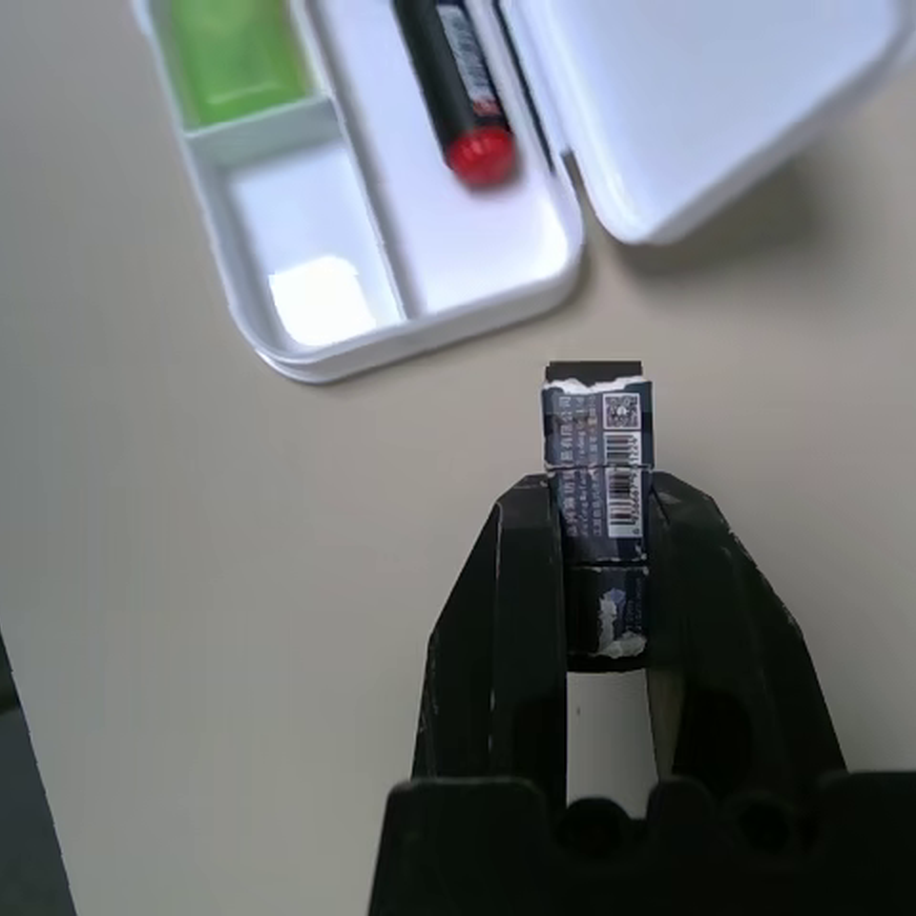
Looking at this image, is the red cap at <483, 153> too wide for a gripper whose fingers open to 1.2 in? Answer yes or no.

no

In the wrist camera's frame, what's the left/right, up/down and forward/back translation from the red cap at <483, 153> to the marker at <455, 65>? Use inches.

0.3 to the left, 0.8 up, 0.0 back

